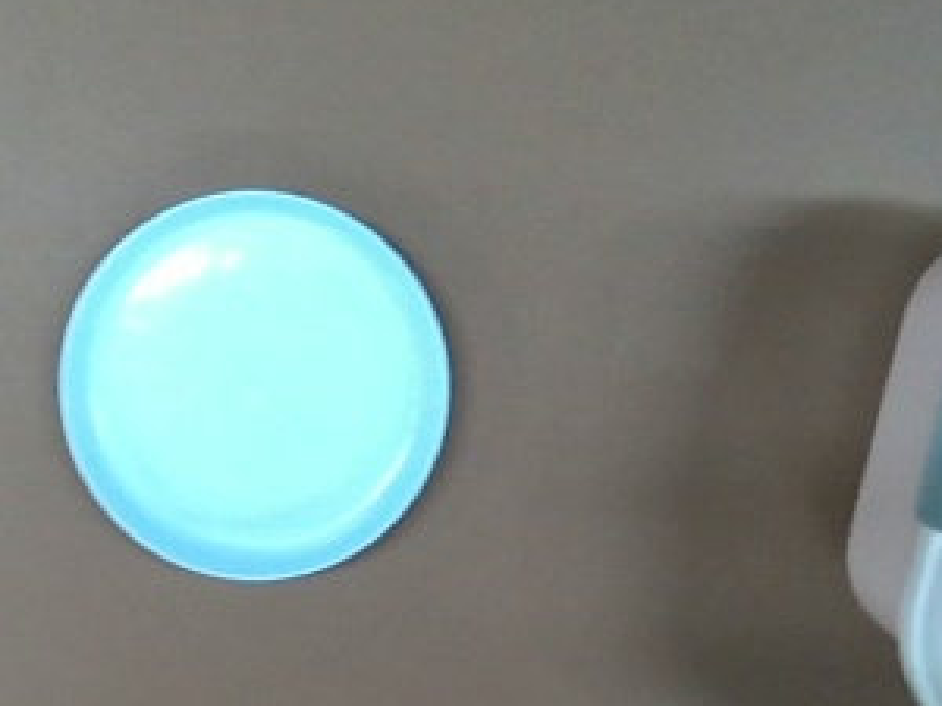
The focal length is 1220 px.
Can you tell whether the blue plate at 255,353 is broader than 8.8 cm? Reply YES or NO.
YES
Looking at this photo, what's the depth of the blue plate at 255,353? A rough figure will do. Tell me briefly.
59 cm or so.
